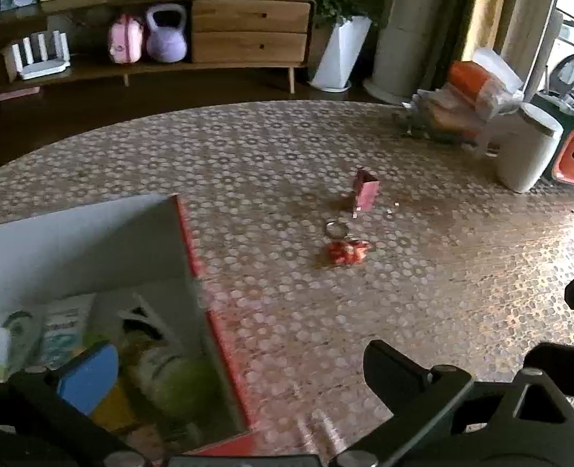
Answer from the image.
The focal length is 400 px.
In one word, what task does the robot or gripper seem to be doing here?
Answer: Tidying
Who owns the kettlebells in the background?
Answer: The photo doesn't show who owns them, so I can't tell.
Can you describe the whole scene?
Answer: A speckled stone-like surface holds an open box with assorted items on the left, and a small reddish object with a ring and a small pink item near the middle. Black gripper parts reach in from the bottom and right edges. Behind the surface are a pink and a purple kettlebell, a wooden drawer unit, a plant in a white pot, and a white cylindrical container beside some plastic bags.
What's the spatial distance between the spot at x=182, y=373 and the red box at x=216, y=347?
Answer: 1.6 in.
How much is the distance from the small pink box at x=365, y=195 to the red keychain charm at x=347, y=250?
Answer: 3.4 in.
